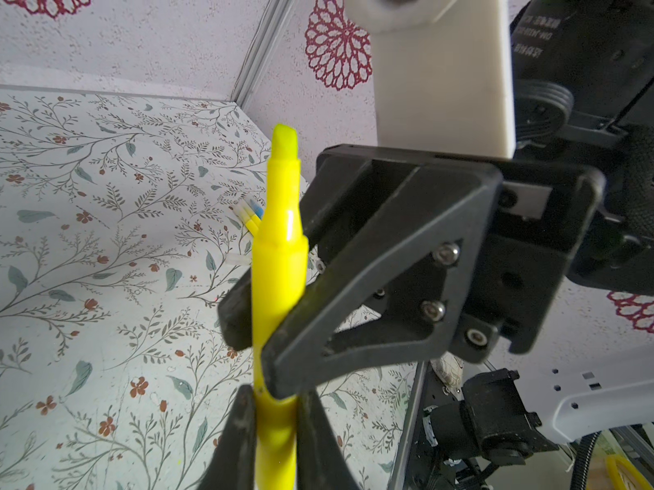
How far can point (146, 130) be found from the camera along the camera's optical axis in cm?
42.4

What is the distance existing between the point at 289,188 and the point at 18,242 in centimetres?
33.2

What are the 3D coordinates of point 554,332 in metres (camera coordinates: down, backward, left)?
(0.171, -0.659, -0.465)

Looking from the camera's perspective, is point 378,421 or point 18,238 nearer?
point 378,421

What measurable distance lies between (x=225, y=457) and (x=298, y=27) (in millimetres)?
808

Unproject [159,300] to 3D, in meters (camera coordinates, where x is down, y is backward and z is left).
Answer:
(0.059, -0.284, 0.190)

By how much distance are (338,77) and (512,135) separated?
64.8 cm

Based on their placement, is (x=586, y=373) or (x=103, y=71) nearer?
(x=586, y=373)

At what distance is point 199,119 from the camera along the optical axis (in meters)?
0.535

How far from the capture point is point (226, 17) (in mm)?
553

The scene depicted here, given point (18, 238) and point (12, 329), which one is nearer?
point (12, 329)

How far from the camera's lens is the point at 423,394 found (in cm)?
48.0

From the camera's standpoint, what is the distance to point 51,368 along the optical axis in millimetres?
196

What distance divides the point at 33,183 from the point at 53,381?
8.51 inches

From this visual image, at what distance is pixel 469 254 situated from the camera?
9.8cm

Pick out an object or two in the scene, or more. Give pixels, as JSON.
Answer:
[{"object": "label", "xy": [533, 38]}]

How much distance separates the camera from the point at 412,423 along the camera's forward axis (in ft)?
1.411

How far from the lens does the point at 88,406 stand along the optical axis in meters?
0.200
